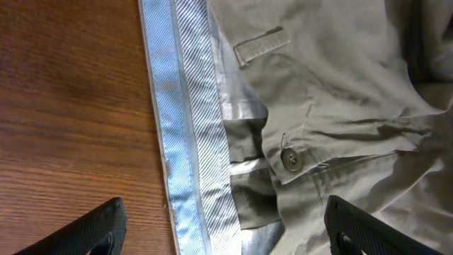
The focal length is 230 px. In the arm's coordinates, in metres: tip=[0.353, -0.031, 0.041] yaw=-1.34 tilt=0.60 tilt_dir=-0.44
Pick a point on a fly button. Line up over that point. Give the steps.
Fly button: at (290, 159)
Spot straight below the gripper: (193, 181)
Error right in the picture ≈ 0.067 m
Error up in the picture ≈ 0.012 m
Picture right, in the arm's axes = (cos(yaw), sin(yaw)) = (cos(-1.34), sin(-1.34)) = (0.229, -0.973)
Picture up, in the arm's axes = (-sin(yaw), cos(yaw)) = (0.973, 0.229)
Move = error right * picture right + error up * picture up = 0.067 * (0.229, -0.973) + 0.012 * (0.973, 0.229) = (0.027, -0.062) m
Goal = tip + move = (0.353, -0.031) + (0.027, -0.062) = (0.380, -0.093) m
Distance to move = sqrt(0.027^2 + (-0.062)^2) = 0.068 m
Lined up to begin with (within 0.02 m)? 0.068 >= 0.02, so no
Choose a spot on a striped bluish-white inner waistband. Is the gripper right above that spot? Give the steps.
Striped bluish-white inner waistband: at (180, 142)
Spot straight below the gripper: (193, 181)
Error right in the picture ≈ -0.009 m
Error up in the picture ≈ 0.025 m
Picture right, in the arm's axes = (cos(yaw), sin(yaw)) = (cos(-1.34), sin(-1.34)) = (0.229, -0.973)
Picture up, in the arm's axes = (-sin(yaw), cos(yaw)) = (0.973, 0.229)
Move = error right * picture right + error up * picture up = -0.009 * (0.229, -0.973) + 0.025 * (0.973, 0.229) = (0.022, 0.014) m
Goal = tip + move = (0.353, -0.031) + (0.022, 0.014) = (0.375, -0.017) m
Distance to move = sqrt(0.022^2 + 0.014^2) = 0.026 m
Lined up (within 0.02 m)? 0.026 >= 0.02, so no
